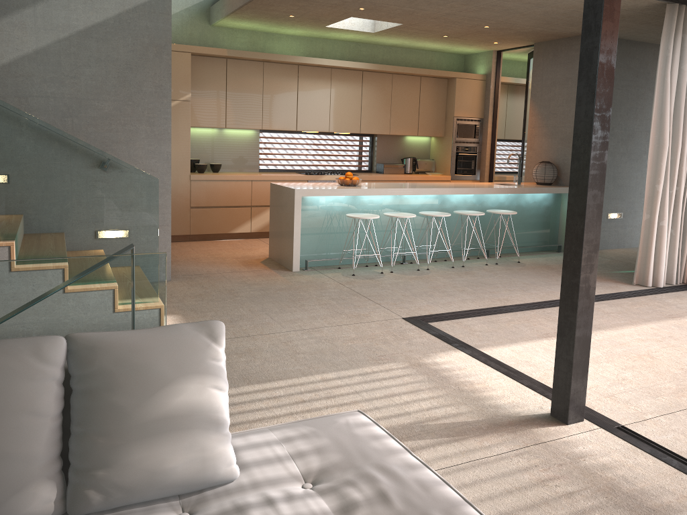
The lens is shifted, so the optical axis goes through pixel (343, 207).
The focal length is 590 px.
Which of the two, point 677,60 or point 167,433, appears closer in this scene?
point 167,433

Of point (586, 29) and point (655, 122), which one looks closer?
point (586, 29)

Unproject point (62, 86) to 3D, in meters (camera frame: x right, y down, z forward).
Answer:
(-2.48, -1.07, 5.23)

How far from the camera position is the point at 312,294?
552cm

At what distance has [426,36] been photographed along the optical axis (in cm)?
855

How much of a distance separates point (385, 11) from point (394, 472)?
5955 mm

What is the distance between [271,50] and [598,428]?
7.05 meters

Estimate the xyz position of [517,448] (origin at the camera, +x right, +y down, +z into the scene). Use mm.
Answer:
(842, 1167, 2868)

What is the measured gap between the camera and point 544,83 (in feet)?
28.2

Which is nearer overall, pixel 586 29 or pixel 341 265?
pixel 586 29

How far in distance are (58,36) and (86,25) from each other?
0.85 feet

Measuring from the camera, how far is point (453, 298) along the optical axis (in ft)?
18.3

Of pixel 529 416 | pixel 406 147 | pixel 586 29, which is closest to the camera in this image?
pixel 586 29

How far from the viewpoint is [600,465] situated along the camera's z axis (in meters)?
2.75

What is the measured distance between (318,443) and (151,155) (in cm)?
416

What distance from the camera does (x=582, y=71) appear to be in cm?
300

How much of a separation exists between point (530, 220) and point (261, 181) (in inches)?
147

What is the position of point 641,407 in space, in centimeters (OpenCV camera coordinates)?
(172, 115, 343)

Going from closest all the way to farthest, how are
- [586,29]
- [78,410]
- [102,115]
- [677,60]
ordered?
[78,410]
[586,29]
[102,115]
[677,60]

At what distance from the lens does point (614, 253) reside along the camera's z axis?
821 centimetres

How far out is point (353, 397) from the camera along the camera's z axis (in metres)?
3.37

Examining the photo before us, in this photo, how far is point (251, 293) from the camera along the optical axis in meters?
5.49

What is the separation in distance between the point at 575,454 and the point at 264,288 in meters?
3.42
